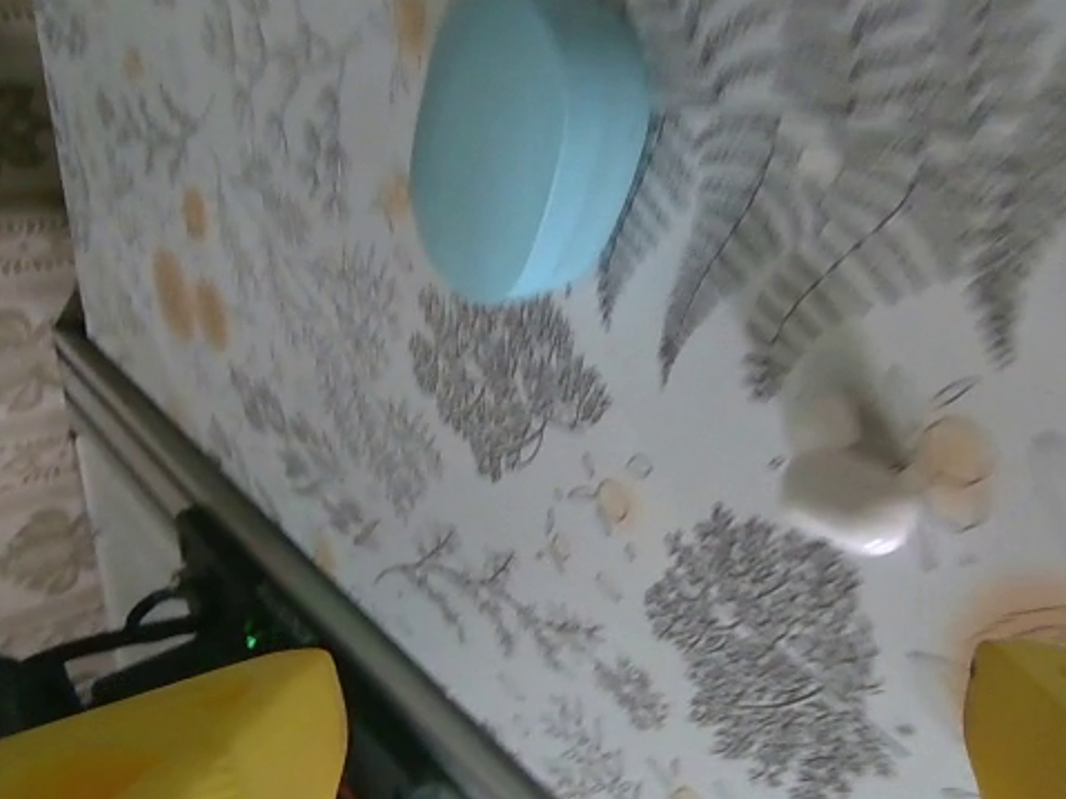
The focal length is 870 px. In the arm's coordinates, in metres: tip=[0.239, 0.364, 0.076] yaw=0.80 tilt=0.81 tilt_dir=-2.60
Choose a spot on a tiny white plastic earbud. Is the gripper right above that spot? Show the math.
Tiny white plastic earbud: at (851, 479)
Spot straight below the gripper: (934, 510)
Error right in the picture: about -0.014 m
Error up in the picture: about 0.002 m
Picture right, in the arm's axes = (cos(yaw), sin(yaw)) = (cos(0.80), sin(0.80)) = (0.697, 0.717)
Picture up, in the arm's axes = (-sin(yaw), cos(yaw)) = (-0.717, 0.697)
Move = error right * picture right + error up * picture up = -0.014 * (0.697, 0.717) + 0.002 * (-0.717, 0.697) = (-0.011, -0.009) m
Target = tip + move = (0.239, 0.364) + (-0.011, -0.009) = (0.228, 0.355) m
Distance to move = sqrt((-0.011)^2 + (-0.009)^2) = 0.014 m
Lined up (within 0.02 m)? 0.014 < 0.02, so yes
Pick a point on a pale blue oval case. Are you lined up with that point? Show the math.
Pale blue oval case: at (530, 136)
Spot straight below the gripper: (934, 510)
Error right in the picture: about -0.061 m
Error up in the picture: about 0.057 m
Picture right, in the arm's axes = (cos(yaw), sin(yaw)) = (cos(0.80), sin(0.80)) = (0.697, 0.717)
Picture up, in the arm's axes = (-sin(yaw), cos(yaw)) = (-0.717, 0.697)
Move = error right * picture right + error up * picture up = -0.061 * (0.697, 0.717) + 0.057 * (-0.717, 0.697) = (-0.083, -0.004) m
Target = tip + move = (0.239, 0.364) + (-0.083, -0.004) = (0.156, 0.360) m
Distance to move = sqrt((-0.083)^2 + (-0.004)^2) = 0.083 m
Lined up (within 0.02 m)? 0.083 >= 0.02, so no
